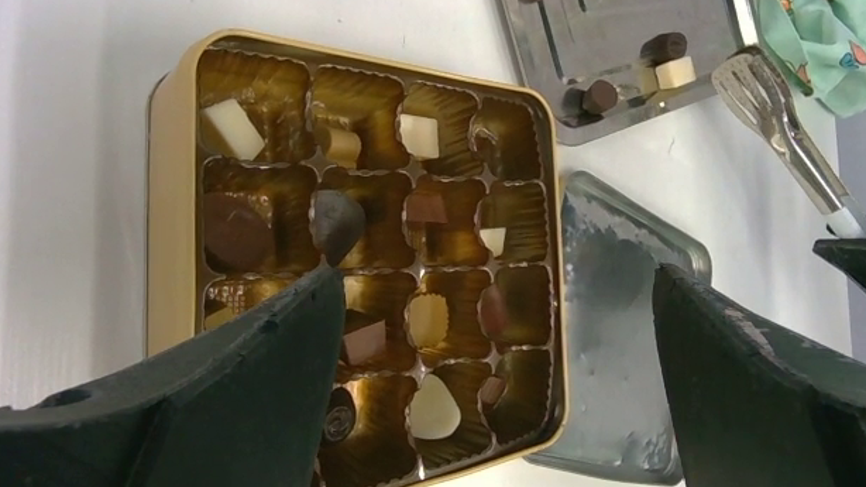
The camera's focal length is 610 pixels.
Operator: Would turning the camera left swing it toward or away from the cream-white cube seen at (x=234, y=139)?
Robot: toward
Operator: From the camera's view, does the cream-white cube seen at (x=234, y=139) add to the count of things on the gripper's right side?
Robot: no
